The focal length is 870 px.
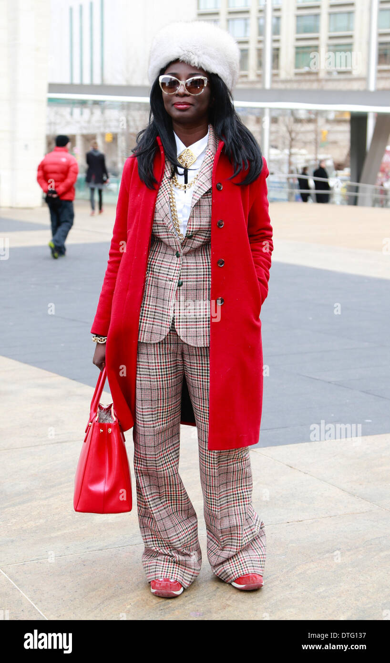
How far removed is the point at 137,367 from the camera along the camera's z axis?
3.06m

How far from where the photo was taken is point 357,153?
32156 mm

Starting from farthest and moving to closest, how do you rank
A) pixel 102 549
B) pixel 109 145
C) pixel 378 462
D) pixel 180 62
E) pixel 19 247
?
pixel 109 145, pixel 19 247, pixel 378 462, pixel 102 549, pixel 180 62

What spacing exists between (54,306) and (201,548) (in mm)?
5914

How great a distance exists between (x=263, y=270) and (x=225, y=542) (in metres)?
1.01

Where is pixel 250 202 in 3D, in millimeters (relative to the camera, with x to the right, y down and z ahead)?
(195, -451, 3059)

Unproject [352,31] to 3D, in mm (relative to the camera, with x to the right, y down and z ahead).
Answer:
(10533, -20122, 58406)

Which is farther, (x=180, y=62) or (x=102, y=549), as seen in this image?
(x=102, y=549)

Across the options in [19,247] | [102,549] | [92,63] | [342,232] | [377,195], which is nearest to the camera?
[102,549]

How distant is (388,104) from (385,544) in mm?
25083

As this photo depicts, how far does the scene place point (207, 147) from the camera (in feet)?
9.93

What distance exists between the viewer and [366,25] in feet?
190

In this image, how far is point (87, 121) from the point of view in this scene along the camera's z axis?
100ft

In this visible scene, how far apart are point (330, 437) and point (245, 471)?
1968mm

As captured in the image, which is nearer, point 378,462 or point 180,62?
point 180,62

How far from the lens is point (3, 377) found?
6359 mm

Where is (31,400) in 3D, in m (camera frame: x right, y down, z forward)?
(-1.08, 0.45, 5.74)

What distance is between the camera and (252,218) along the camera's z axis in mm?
3107

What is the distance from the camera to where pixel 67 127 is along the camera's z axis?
31250 mm

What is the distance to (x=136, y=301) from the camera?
299 centimetres

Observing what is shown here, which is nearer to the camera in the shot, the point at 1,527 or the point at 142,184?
the point at 142,184

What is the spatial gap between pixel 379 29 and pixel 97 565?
189 ft

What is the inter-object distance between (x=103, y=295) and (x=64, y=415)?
2416 mm
